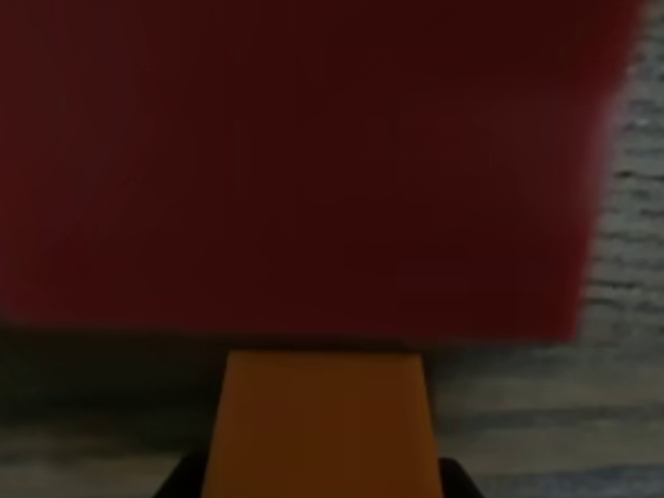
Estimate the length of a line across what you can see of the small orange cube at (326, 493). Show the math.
Physical size ≈ 2.6 cm
Opposite edges: (203, 493), (443, 493)
Size in the image = 443 − 203 = 240 px
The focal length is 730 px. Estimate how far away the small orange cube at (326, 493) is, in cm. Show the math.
Distance from the camera = focal length × physical size ÷ size in the image = 730 × 2.6 ÷ 240 = 7.9 cm
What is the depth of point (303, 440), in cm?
8.3
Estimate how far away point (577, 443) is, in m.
0.103
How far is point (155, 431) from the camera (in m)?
0.105
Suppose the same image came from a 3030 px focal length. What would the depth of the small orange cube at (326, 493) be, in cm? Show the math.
Distance from the camera = focal length × physical size ÷ size in the image = 3030 × 2.6 ÷ 240 = 32.8 cm
